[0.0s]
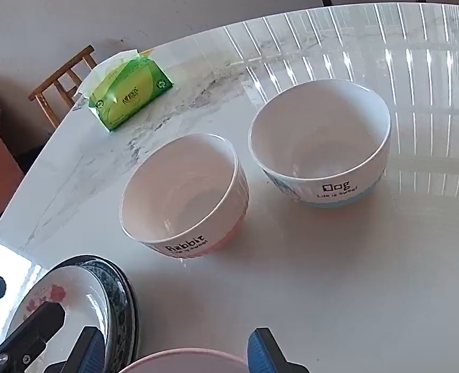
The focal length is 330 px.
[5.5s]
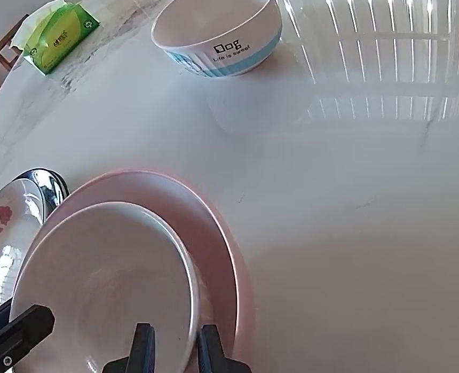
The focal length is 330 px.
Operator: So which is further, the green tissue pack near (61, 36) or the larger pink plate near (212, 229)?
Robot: The green tissue pack.
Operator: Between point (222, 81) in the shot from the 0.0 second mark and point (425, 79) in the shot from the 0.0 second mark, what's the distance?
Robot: 0.9ft.
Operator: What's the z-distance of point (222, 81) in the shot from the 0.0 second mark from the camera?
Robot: 1.6ft.
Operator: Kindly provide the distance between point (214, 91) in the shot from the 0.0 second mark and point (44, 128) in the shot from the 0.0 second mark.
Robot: 7.0ft.
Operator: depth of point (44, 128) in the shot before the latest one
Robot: 6.9ft.
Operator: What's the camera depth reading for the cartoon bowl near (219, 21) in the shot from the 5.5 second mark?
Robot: 1.0ft.
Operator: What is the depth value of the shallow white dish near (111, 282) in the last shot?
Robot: 0.5ft.
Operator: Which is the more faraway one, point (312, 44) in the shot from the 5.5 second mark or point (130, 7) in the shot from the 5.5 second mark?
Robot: Point (130, 7) in the shot from the 5.5 second mark.
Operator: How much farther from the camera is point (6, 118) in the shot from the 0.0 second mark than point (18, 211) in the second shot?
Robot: 5.9ft.
